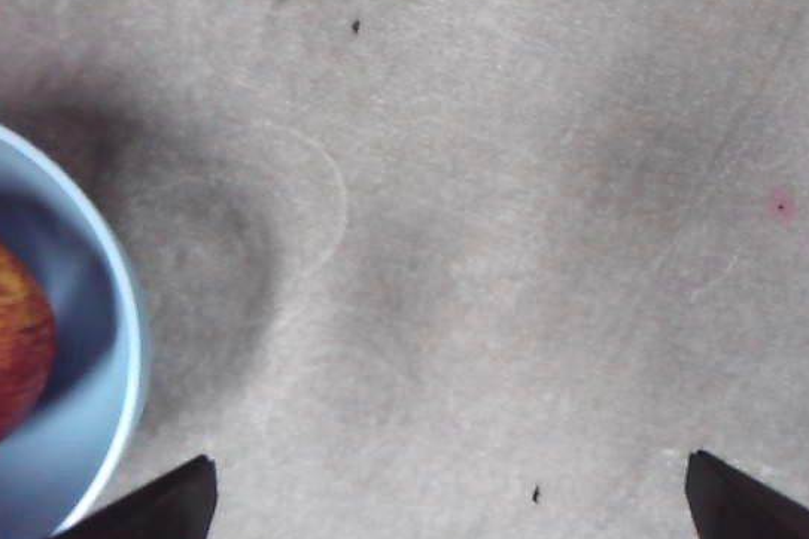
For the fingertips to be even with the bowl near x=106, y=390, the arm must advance 7.1 cm.
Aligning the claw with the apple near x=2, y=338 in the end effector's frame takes 10.8 cm to the left and 0.9 cm up.
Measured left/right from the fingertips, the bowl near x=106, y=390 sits 10.1 cm to the left.
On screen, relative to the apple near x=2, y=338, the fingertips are lower.
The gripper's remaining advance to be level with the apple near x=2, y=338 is 4.3 cm.
